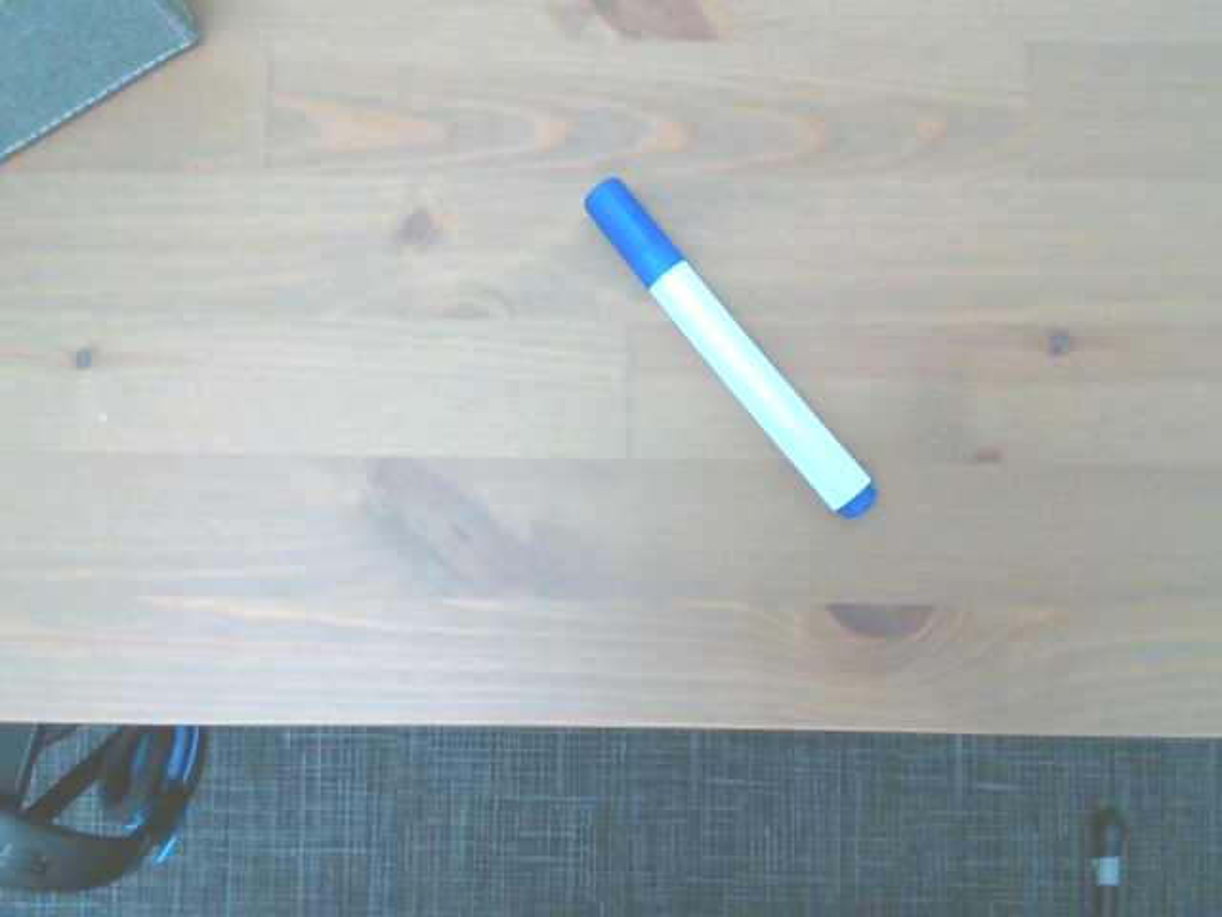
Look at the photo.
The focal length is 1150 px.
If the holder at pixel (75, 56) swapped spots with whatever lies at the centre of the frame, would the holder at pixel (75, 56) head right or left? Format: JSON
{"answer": "right"}
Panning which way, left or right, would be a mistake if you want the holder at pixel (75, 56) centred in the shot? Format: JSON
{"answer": "right"}
